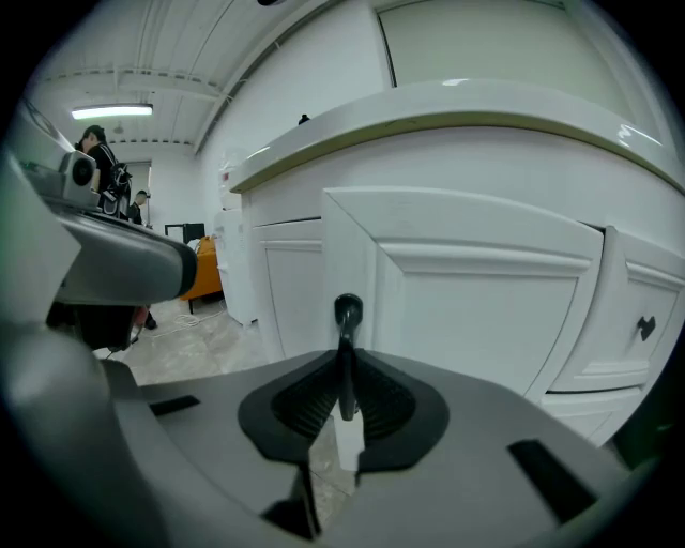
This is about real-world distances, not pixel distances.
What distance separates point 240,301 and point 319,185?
1156mm

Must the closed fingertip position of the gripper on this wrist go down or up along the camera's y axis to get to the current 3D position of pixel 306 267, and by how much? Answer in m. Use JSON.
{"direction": "up", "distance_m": 0.063}

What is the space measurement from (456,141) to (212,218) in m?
2.955

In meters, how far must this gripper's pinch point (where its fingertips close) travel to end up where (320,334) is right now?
0.209

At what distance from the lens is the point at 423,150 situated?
0.458 feet

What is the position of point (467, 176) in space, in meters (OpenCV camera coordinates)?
(0.122, -0.097, 0.125)

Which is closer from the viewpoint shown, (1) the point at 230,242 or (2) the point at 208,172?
(1) the point at 230,242

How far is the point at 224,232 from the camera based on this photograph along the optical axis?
3.097 ft

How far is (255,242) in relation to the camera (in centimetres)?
35.5

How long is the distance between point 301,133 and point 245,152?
1233mm

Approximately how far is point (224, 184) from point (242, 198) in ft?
3.120

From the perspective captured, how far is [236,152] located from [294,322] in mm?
1328

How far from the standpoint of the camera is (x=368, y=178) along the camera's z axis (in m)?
0.181

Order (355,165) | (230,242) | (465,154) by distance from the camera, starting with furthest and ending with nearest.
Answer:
(230,242) → (355,165) → (465,154)

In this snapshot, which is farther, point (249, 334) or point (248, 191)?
point (249, 334)

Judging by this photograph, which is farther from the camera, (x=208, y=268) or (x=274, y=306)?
(x=208, y=268)

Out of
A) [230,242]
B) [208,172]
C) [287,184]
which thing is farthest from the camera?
[208,172]

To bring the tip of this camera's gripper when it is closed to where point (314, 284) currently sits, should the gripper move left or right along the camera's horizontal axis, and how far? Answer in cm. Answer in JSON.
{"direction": "left", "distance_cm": 4.8}

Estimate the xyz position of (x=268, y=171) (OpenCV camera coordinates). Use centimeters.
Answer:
(-14.1, -18.4, 25.1)

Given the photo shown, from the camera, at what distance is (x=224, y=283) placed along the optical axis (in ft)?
3.561

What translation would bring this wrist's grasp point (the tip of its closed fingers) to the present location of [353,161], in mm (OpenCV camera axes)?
(18, -197, 78)

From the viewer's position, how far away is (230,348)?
840 millimetres

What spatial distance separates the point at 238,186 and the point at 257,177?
0.082 m

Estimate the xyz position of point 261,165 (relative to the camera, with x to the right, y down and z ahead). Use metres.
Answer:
(-0.151, -0.193, 0.241)

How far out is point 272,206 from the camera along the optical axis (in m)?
0.292

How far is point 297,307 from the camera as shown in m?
0.320

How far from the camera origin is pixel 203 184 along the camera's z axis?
7.134 feet
